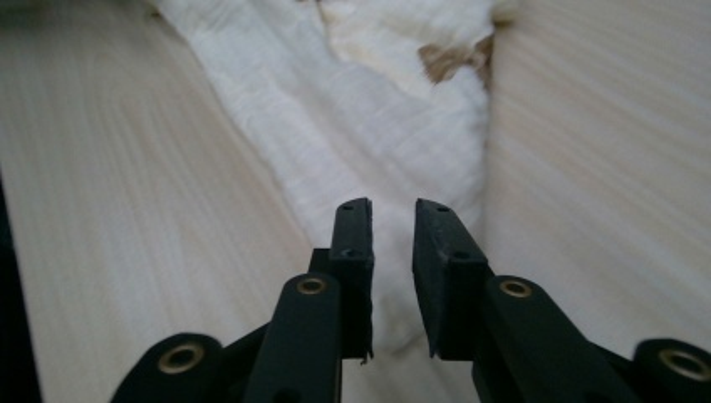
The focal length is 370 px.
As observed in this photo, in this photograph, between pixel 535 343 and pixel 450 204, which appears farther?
pixel 450 204

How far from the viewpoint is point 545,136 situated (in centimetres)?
16.3

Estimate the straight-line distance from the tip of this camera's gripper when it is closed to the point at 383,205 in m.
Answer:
0.039

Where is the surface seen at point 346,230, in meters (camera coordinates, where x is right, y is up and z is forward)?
(-0.002, -0.007, 0.084)

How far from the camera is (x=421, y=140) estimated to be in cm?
16.9

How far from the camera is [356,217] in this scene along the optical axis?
0.297 feet

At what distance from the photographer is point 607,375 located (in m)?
0.048

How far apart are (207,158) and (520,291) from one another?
0.509 ft

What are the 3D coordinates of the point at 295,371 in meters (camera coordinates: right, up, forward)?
(-0.008, -0.023, 0.050)

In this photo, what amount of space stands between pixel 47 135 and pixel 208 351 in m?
0.214

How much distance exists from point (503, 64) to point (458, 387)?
0.155 m

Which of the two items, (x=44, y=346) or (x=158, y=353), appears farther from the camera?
(x=44, y=346)

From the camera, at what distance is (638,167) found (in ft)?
0.492

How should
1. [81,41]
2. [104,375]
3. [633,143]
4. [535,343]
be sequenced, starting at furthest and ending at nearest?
1. [81,41]
2. [633,143]
3. [104,375]
4. [535,343]

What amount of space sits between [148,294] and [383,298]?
0.095 metres

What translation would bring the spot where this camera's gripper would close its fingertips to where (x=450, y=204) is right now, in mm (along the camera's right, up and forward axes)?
(30, 5, 36)

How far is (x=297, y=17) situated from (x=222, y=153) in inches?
4.25

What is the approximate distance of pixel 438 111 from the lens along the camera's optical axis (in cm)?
17.7

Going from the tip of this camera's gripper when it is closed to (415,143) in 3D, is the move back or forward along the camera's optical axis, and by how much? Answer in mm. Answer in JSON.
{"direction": "forward", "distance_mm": 56}

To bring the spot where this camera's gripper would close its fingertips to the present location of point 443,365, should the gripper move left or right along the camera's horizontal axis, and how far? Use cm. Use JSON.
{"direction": "right", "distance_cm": 2.0}

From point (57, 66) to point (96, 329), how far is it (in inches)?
7.38

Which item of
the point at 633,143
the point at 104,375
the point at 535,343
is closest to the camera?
the point at 535,343

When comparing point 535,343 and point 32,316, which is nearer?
point 535,343

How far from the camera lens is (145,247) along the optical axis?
0.513ft

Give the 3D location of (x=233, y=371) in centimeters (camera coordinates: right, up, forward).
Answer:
(-2.0, -2.8, 6.0)

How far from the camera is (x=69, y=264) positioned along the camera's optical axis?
0.514 ft

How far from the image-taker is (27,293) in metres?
0.152
